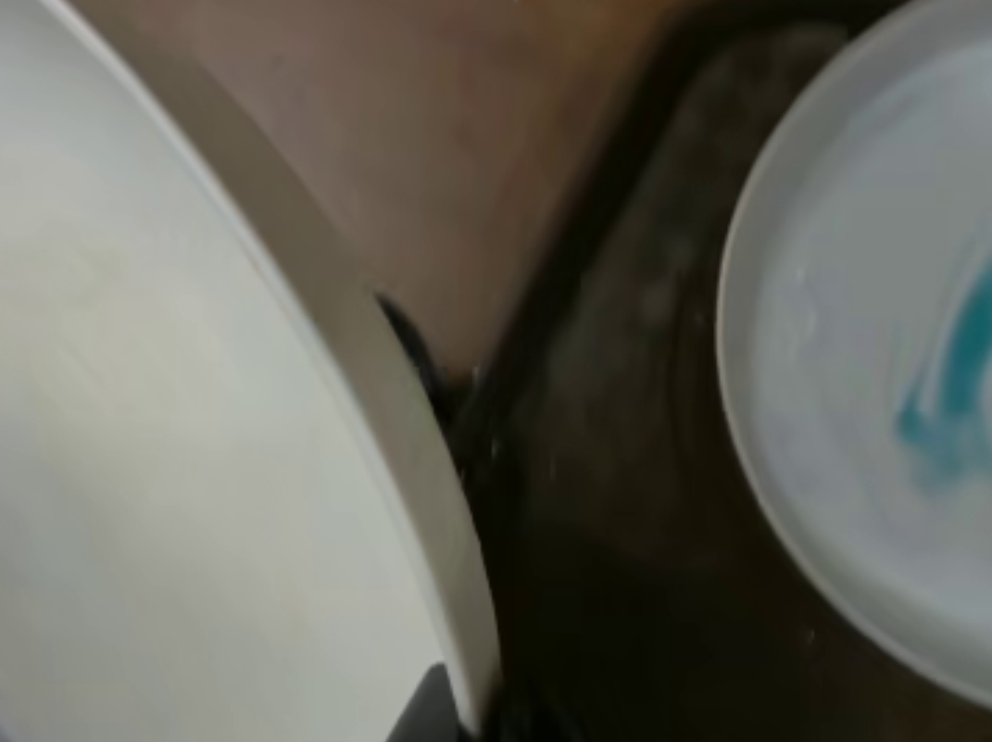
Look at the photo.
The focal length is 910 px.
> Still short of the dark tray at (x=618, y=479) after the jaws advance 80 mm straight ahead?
yep
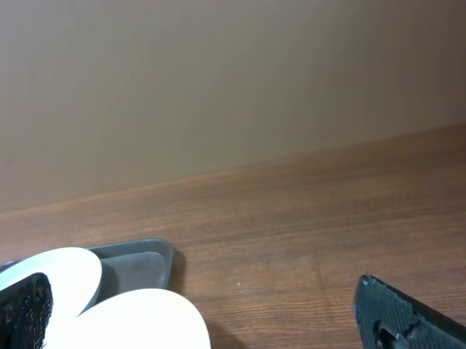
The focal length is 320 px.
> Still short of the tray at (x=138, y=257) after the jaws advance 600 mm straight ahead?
nope
